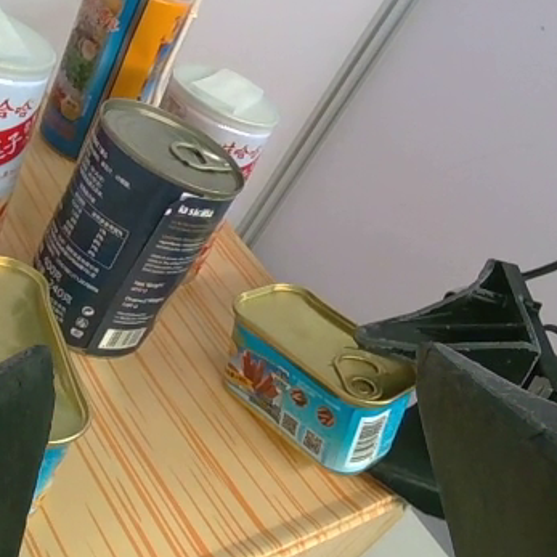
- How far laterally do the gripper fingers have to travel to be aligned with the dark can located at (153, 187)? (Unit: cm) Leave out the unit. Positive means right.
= -3.5
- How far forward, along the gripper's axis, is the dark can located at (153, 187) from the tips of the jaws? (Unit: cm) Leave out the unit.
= 12.2
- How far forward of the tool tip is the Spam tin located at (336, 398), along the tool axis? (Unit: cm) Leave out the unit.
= 5.9
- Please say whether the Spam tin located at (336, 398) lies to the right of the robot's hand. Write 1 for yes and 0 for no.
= 1
